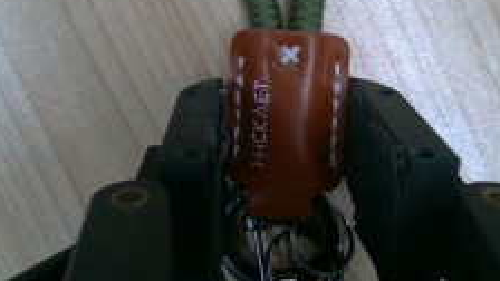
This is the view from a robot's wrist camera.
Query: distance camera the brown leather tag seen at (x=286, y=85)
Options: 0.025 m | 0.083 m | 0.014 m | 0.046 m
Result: 0.083 m
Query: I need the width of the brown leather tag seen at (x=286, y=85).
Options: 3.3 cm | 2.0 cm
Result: 2.0 cm
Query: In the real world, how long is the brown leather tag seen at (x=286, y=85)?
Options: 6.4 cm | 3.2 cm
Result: 3.2 cm
